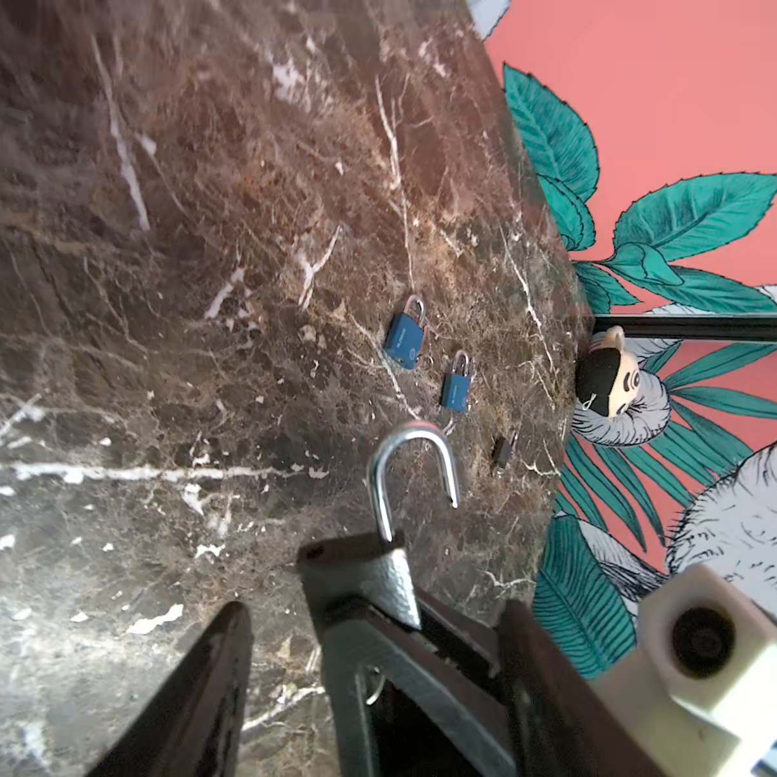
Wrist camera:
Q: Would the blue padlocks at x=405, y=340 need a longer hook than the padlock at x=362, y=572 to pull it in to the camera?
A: yes
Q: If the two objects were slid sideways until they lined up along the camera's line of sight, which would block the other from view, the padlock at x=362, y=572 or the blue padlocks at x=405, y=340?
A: the padlock
